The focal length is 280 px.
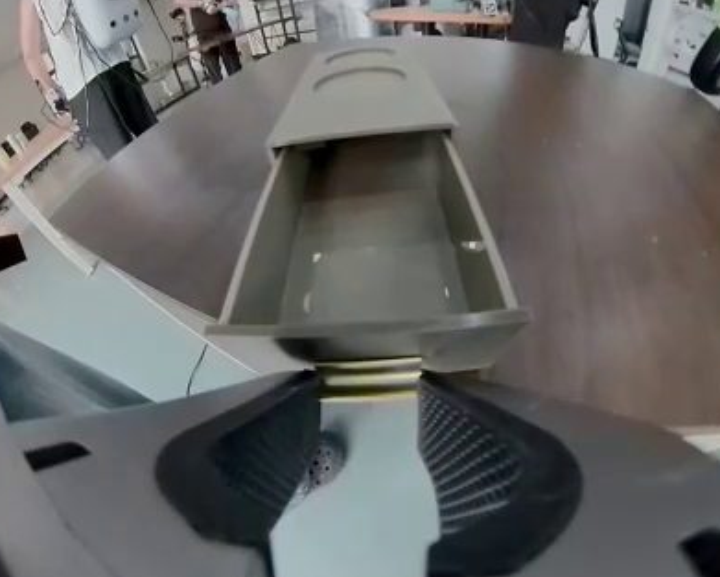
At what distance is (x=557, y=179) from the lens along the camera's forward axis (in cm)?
20.0

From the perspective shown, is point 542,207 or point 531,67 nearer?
point 542,207

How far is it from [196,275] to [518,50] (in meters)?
0.734

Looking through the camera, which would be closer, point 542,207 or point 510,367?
point 510,367

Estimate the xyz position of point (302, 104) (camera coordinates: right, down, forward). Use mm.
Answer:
(-44, -137, 177)

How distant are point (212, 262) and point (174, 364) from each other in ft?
3.463

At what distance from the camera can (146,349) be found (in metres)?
1.028

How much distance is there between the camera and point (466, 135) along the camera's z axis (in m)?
0.247

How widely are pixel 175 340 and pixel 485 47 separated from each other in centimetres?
142.8

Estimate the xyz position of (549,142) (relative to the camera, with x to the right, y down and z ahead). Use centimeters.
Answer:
(20.1, -14.5, 22.8)

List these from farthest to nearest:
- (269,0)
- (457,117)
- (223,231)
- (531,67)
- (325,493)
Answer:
1. (269,0)
2. (325,493)
3. (531,67)
4. (457,117)
5. (223,231)

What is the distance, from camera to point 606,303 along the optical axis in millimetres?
142

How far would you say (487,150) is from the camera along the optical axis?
0.231m

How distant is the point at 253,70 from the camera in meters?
0.505

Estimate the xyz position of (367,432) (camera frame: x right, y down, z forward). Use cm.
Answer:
(2.1, 42.5, 79.3)

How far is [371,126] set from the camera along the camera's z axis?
13.8 cm

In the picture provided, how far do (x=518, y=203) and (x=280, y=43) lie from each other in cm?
496.2

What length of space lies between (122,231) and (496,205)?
361 millimetres

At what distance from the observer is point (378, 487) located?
0.702 meters

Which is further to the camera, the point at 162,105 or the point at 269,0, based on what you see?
the point at 162,105

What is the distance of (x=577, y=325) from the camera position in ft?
0.460

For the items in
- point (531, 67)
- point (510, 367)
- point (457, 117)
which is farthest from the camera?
point (531, 67)

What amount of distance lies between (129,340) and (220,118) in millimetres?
1193
